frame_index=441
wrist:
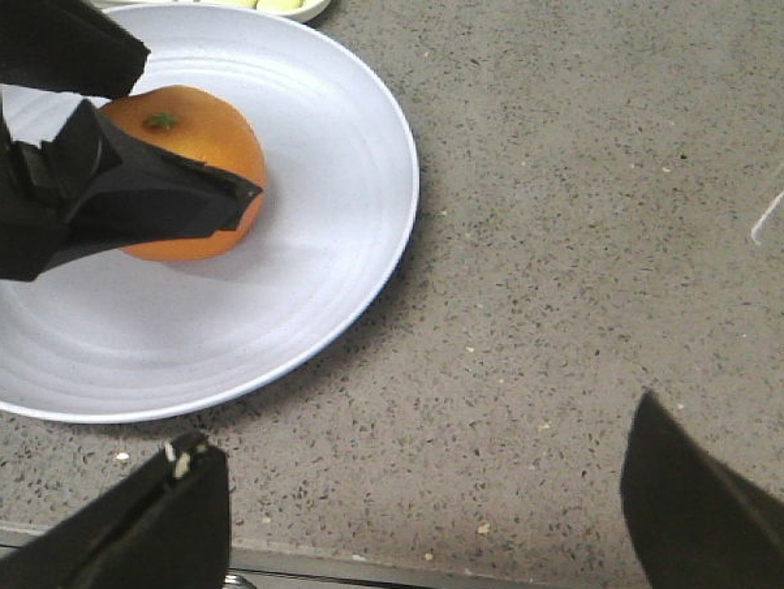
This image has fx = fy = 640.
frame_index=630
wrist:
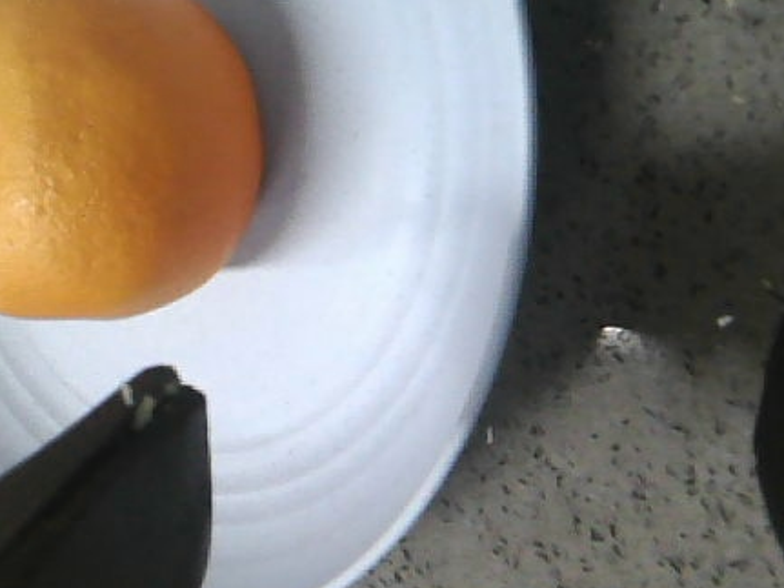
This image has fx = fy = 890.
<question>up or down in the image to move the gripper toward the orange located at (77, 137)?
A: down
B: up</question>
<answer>B: up</answer>
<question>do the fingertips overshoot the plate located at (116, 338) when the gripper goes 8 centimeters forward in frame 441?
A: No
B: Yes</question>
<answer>A: No</answer>
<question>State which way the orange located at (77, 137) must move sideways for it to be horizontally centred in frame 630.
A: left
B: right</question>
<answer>B: right</answer>
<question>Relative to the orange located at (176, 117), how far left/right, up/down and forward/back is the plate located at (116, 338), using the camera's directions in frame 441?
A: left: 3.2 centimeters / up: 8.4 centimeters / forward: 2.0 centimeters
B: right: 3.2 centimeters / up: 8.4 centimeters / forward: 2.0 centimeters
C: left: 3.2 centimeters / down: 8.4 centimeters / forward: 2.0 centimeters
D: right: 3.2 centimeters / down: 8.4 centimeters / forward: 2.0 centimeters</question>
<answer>C: left: 3.2 centimeters / down: 8.4 centimeters / forward: 2.0 centimeters</answer>
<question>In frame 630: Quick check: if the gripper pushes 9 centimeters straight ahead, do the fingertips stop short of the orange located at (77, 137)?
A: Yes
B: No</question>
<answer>B: No</answer>
